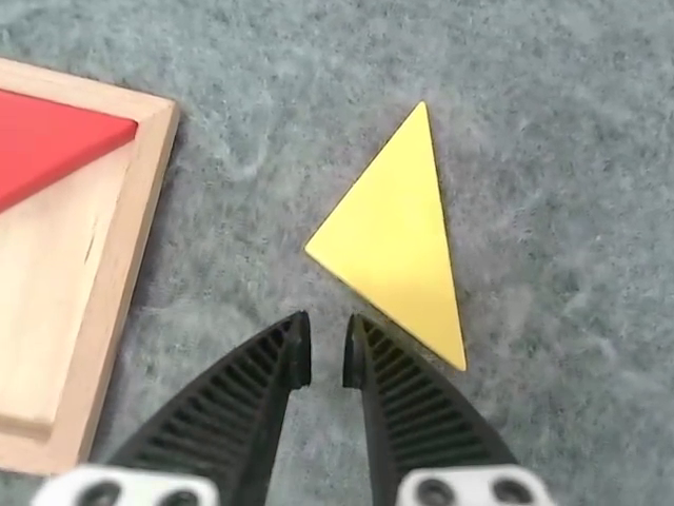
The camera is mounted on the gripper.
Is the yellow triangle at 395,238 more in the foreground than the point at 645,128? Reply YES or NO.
YES.

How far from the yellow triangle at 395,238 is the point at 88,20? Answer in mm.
Approx. 135 mm.

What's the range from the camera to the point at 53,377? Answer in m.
Approx. 0.152 m.

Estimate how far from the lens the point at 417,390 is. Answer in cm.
Approx. 10.1 cm.

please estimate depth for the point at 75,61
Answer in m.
Approx. 0.168 m.

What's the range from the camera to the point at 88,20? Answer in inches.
Approx. 6.7 in.

